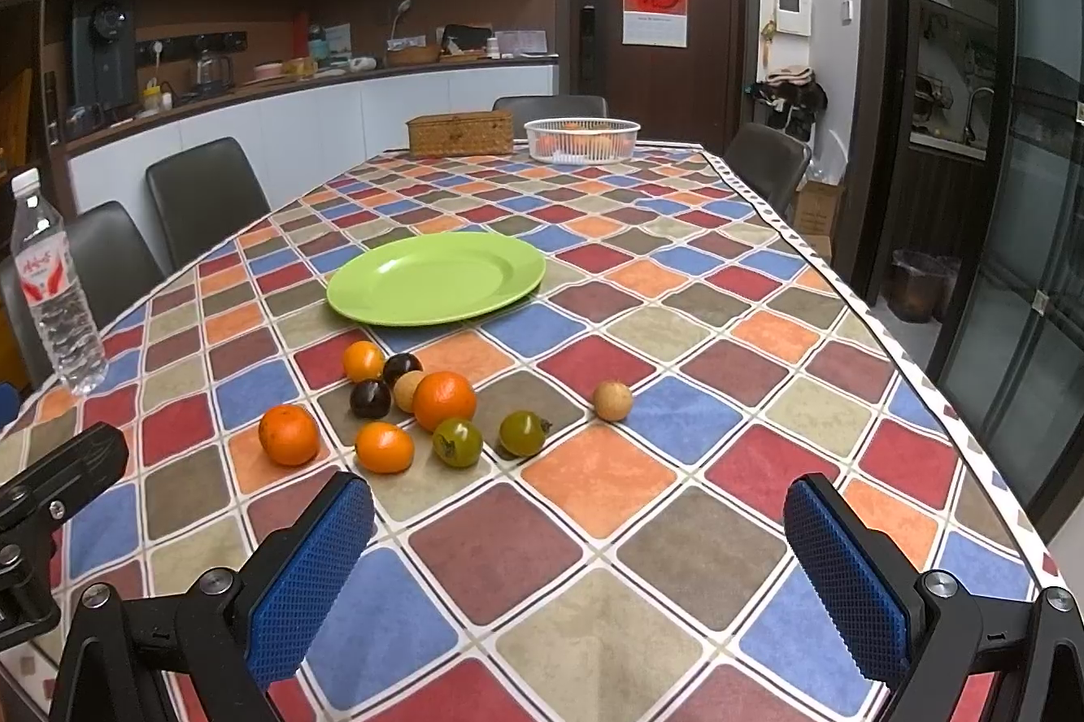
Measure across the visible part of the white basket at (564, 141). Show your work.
Physical size ≈ 23.0 cm
Opposite edges: (528, 140), (635, 140)
Size in the image = 635 − 528 = 107 px
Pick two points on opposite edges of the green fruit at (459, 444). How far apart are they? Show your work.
Physical size ≈ 3.0 cm
Opposite edges: (439, 424), (476, 461)
Size in the image = √((476 − 439)² + (461 − 424)²) = 52 px
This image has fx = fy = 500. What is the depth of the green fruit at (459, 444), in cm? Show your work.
Depth = focal length × physical size / size in the image = 500 × 3.0 / 52 = 28.8 cm
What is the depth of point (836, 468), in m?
0.273
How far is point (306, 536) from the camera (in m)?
0.080
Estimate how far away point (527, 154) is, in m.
1.139
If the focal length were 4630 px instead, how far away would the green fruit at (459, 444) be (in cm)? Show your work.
Depth = focal length × physical size / size in the image = 4630 × 3.0 / 52 = 267.1 cm
